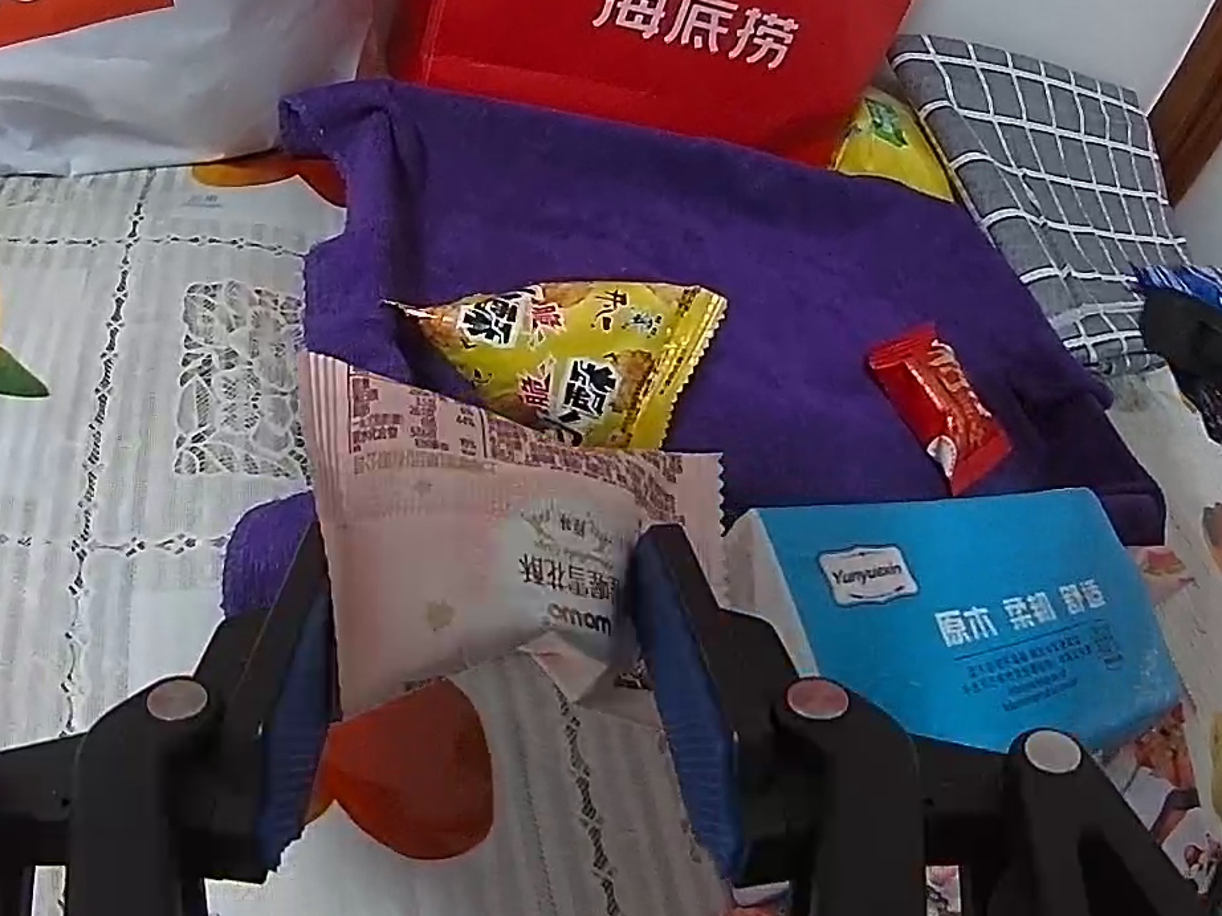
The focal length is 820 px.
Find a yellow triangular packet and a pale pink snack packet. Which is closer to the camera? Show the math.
Yellow triangular packet: at (575, 366), depth: about 22.4 cm
Pale pink snack packet: at (469, 545), depth: about 10.8 cm
Comparison: 10.8 < 22.4
Answer: pale pink snack packet
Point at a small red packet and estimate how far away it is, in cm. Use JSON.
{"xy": [940, 406], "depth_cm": 28.8}
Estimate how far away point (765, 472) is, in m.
0.267
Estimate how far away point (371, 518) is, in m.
0.105
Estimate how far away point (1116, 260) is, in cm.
44.3
